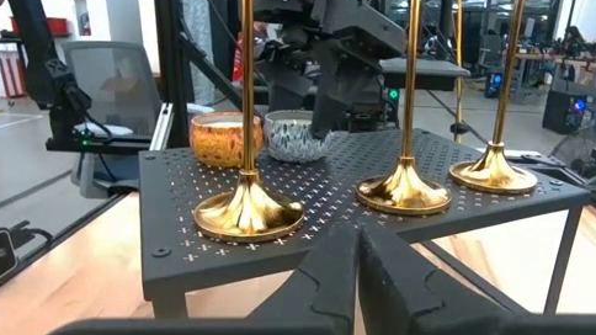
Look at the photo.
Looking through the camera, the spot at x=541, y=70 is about 550 cm away.
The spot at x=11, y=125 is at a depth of 438 cm.
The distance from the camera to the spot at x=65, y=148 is 84 cm.
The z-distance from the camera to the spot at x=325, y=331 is 3 cm.
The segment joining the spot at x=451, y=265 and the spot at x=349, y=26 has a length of 30 cm.
